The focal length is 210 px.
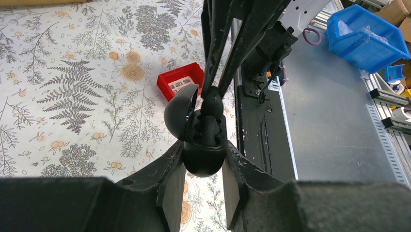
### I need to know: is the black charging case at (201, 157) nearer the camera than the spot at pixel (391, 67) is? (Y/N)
Y

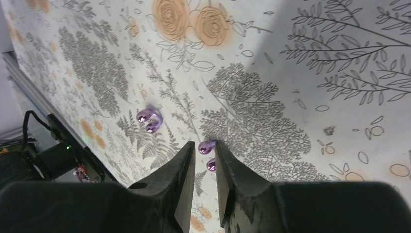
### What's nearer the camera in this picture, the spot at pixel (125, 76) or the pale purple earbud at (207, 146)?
the pale purple earbud at (207, 146)

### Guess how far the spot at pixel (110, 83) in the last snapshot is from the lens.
0.270 metres

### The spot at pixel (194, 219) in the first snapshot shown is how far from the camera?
0.351 metres

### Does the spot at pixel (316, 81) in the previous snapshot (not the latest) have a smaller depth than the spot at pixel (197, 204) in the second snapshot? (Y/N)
N

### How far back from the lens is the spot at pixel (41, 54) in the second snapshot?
0.371 metres

